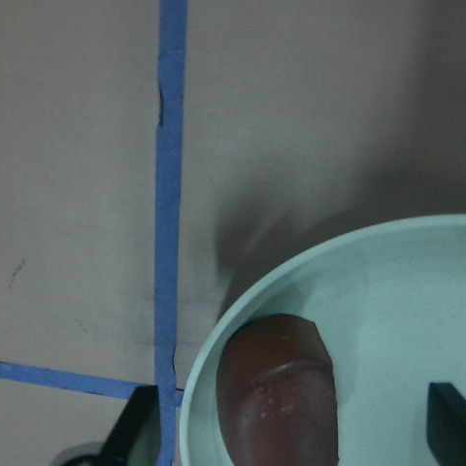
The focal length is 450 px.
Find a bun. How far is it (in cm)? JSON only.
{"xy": [278, 384], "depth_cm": 14.6}
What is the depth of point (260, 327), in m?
0.16
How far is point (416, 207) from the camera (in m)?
0.16
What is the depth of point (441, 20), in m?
0.14
